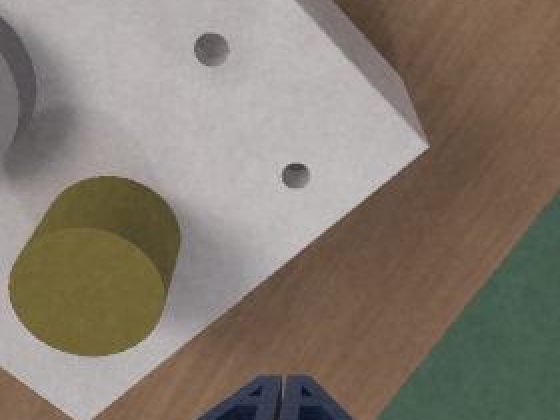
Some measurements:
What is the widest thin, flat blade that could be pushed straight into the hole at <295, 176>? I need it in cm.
0.7
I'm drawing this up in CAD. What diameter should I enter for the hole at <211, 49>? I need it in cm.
0.8
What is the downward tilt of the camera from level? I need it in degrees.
63
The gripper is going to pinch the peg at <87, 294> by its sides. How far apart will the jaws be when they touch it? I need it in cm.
3.4
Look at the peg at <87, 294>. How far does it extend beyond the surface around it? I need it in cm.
2.6
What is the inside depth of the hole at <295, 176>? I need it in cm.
1.2
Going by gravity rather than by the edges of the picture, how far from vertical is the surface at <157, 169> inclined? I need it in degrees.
90
